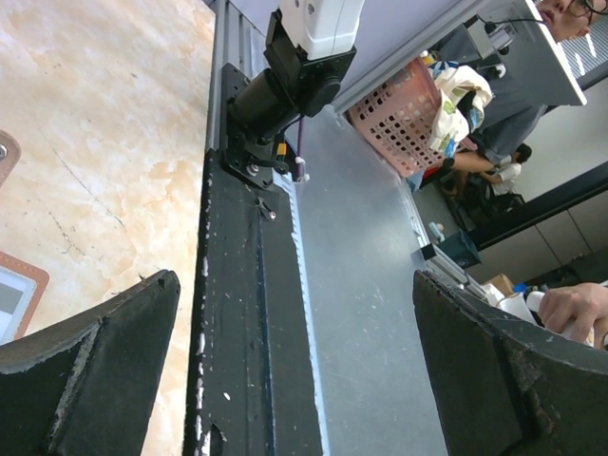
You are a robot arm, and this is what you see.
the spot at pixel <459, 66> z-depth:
34.3 in.
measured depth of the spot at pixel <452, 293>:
4.8 in.
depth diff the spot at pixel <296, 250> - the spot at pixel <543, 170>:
-152.3 in.
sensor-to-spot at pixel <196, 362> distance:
10.7 in.
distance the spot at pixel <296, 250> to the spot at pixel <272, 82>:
7.1 in.
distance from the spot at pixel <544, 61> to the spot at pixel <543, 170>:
154.2 in.
